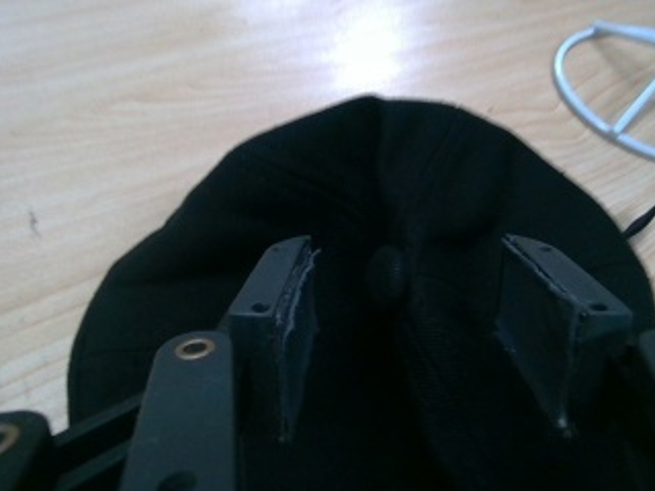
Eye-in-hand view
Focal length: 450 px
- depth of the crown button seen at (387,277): 168 mm
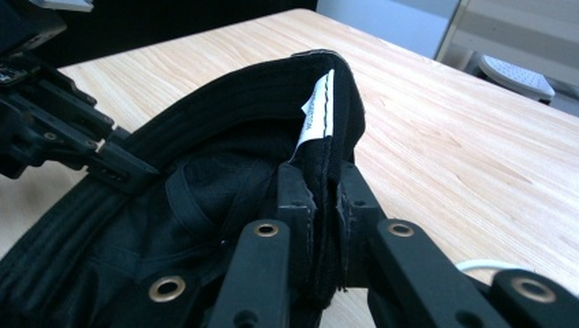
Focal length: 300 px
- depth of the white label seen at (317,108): 110 mm
